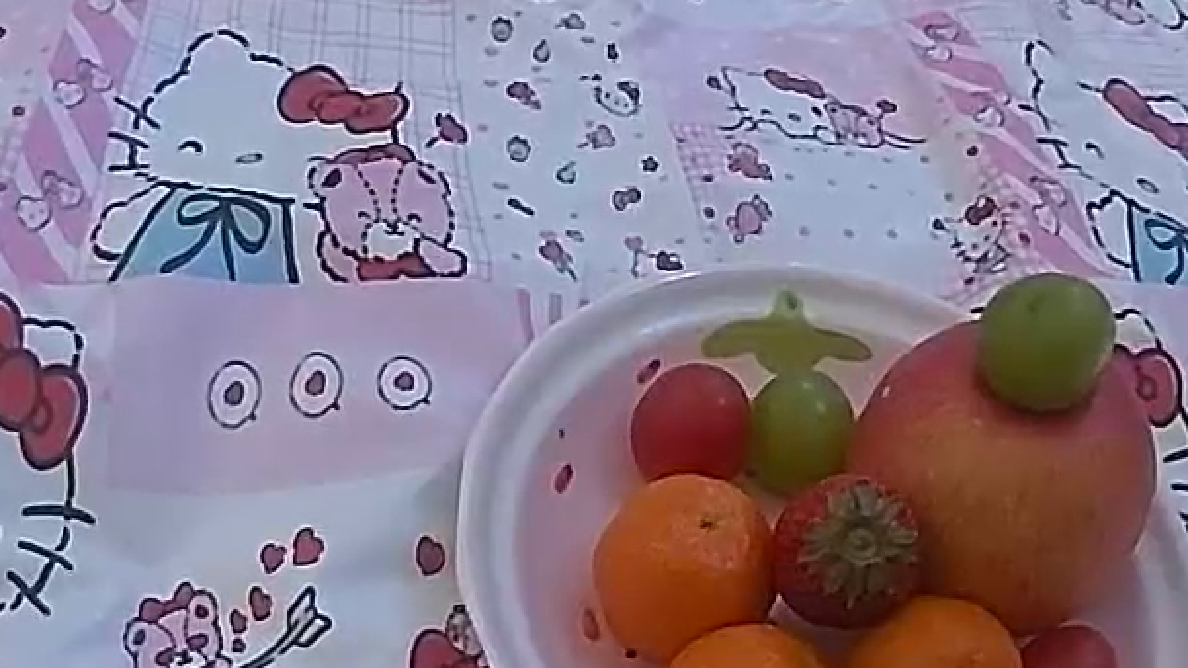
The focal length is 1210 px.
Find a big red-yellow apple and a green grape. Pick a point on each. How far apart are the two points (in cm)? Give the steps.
Big red-yellow apple: at (1011, 469), depth ≈ 26.2 cm
Green grape: at (1044, 342), depth ≈ 25.6 cm
Offset across the image ≈ 2.9 cm
Depth offset = 26.2 - 25.6 = 0.6 cm
Distance = √(offset across the image² + depth offset²) = √(2.9² + 0.6²) = 3.0 cm
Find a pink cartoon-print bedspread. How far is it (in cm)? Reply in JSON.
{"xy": [297, 137], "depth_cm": 36.7}
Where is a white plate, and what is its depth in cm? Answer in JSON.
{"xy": [532, 489], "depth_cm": 29.7}
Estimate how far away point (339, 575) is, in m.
0.276
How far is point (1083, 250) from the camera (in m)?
0.384
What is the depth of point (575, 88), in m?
0.416
